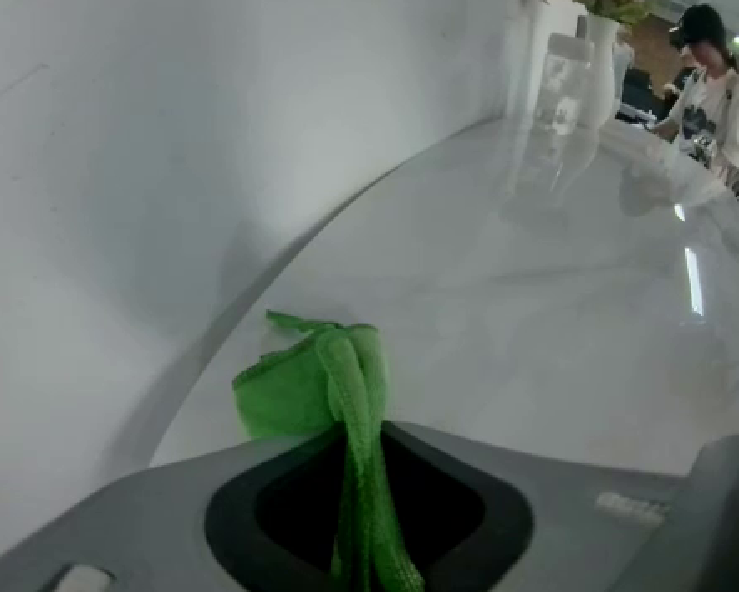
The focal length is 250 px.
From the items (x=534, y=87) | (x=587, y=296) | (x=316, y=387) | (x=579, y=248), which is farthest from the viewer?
(x=534, y=87)

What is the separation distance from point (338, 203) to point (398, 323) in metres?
0.13

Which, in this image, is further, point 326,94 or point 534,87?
point 534,87

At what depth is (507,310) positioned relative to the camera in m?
0.14

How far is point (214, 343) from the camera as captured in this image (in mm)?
158

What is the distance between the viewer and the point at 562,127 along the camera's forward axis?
0.29 m

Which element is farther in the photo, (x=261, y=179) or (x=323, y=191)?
(x=323, y=191)

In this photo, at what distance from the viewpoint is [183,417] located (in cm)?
11.8

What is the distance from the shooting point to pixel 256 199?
0.16m

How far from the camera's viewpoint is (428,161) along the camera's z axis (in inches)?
9.76

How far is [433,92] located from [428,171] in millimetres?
97

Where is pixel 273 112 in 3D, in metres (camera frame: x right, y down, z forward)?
(-0.061, -0.118, 0.136)

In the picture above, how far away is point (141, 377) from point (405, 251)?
0.22 m

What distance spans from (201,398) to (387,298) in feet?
0.42

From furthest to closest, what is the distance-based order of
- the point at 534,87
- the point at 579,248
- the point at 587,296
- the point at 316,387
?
the point at 534,87
the point at 579,248
the point at 587,296
the point at 316,387

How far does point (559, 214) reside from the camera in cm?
18.7

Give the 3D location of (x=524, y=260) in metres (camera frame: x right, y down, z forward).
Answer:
(0.109, -0.026, 0.162)

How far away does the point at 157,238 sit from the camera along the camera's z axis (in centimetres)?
12.3

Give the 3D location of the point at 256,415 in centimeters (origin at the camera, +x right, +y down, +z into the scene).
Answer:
(-5.3, 5.7, 10.6)

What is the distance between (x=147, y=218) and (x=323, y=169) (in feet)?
0.43

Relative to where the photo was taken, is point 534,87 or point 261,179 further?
point 534,87

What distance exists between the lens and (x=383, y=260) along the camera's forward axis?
6.77 inches

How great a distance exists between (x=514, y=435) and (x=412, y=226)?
0.15 metres
